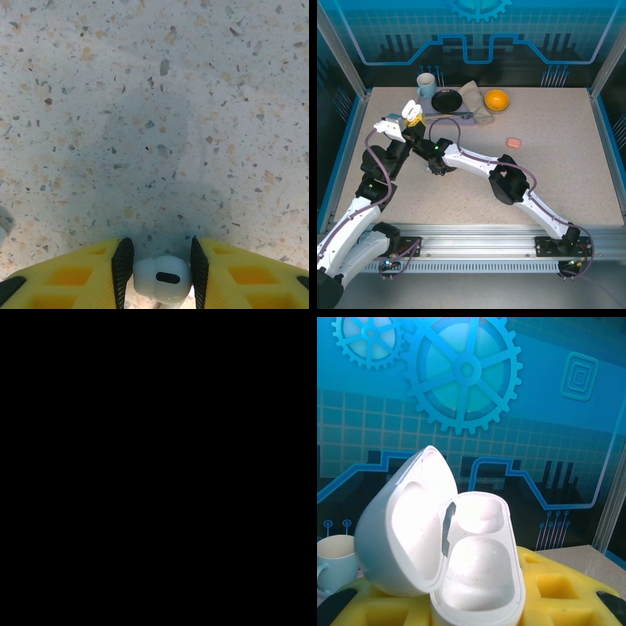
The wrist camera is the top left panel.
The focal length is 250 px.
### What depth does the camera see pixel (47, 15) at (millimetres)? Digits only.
83

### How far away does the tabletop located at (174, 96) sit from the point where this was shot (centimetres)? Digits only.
8.7

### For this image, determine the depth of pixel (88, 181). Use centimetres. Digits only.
9.0

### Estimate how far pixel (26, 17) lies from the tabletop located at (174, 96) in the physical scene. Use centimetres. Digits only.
5.5

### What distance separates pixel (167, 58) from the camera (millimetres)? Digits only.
86

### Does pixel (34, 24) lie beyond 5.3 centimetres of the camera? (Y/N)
Y.

